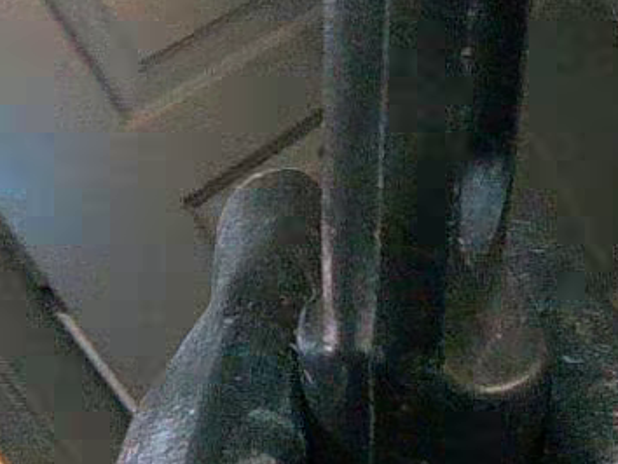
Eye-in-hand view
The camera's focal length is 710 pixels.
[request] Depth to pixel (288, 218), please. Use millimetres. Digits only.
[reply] 90
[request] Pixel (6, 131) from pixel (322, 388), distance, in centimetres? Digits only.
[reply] 56.2
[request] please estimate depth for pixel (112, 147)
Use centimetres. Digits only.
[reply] 59.2
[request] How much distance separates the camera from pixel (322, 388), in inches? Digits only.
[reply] 2.4
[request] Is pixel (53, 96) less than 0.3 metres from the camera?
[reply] nope
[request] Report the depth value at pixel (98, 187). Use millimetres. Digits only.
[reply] 581
